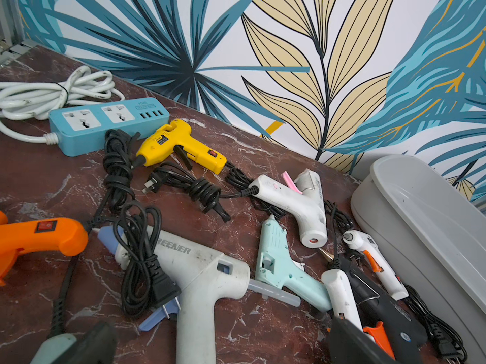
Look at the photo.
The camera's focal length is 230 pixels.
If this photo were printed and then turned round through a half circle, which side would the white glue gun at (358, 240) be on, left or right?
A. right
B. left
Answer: B. left
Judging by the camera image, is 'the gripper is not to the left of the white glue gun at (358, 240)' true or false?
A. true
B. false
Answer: B. false
